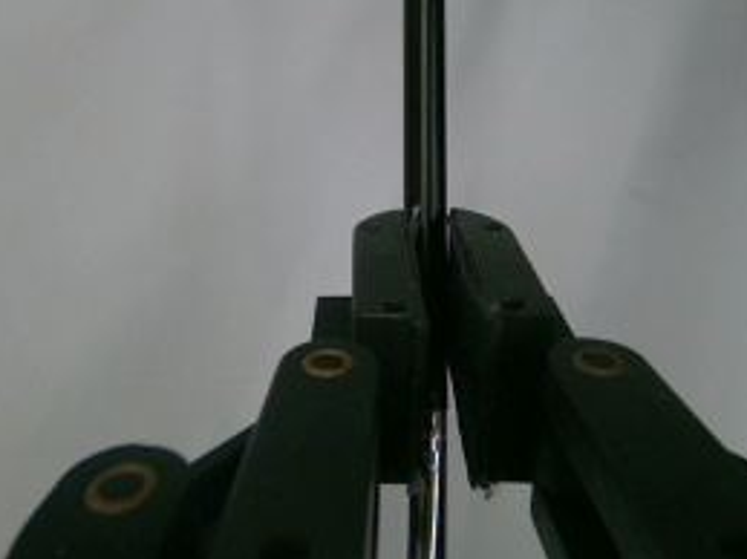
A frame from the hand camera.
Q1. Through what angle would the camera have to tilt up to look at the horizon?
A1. ~78 deg

